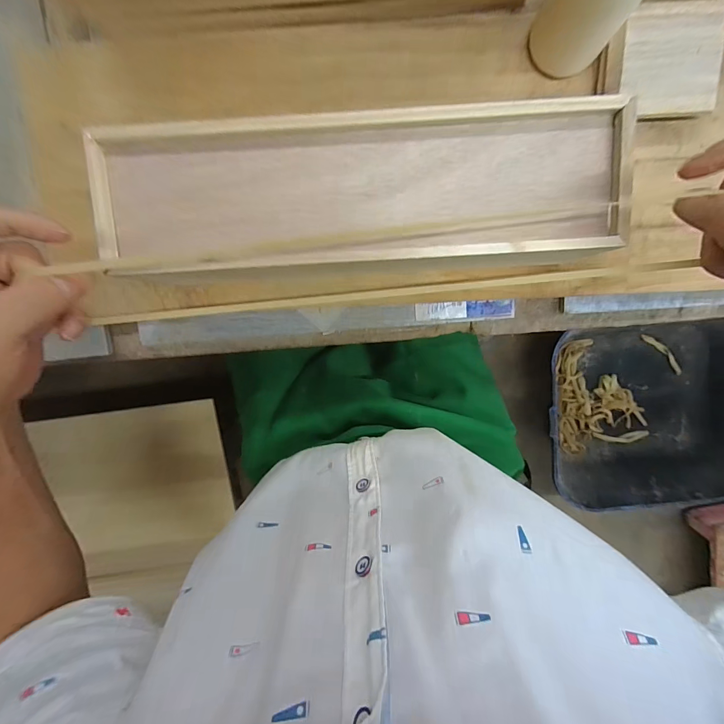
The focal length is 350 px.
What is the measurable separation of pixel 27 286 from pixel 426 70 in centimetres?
36.7

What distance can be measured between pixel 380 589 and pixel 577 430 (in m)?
1.08

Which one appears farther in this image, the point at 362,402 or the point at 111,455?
the point at 111,455

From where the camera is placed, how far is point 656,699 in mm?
162

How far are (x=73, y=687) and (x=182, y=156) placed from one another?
344 millimetres

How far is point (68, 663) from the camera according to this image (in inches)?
8.59

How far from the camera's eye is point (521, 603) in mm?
184

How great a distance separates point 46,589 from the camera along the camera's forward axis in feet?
0.85

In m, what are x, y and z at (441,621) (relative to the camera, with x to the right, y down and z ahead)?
(0.040, 0.131, 0.176)

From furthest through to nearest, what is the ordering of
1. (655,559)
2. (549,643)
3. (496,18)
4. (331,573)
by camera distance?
1. (655,559)
2. (496,18)
3. (331,573)
4. (549,643)

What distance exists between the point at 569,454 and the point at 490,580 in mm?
1028

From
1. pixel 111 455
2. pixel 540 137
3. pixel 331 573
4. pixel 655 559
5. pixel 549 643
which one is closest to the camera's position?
pixel 549 643

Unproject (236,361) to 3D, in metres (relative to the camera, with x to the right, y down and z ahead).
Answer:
(-0.180, -0.001, 0.502)

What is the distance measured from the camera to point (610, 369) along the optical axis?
103.7 centimetres

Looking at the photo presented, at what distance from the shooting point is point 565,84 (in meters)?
0.33

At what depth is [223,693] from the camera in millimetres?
175

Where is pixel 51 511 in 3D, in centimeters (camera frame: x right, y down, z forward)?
(-23.6, 11.4, 26.5)

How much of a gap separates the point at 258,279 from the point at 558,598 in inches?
13.51

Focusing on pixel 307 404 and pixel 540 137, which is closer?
pixel 540 137

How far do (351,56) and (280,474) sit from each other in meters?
0.40

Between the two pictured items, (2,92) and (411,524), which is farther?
(2,92)

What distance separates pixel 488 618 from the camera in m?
0.17

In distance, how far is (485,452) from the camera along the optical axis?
371 millimetres
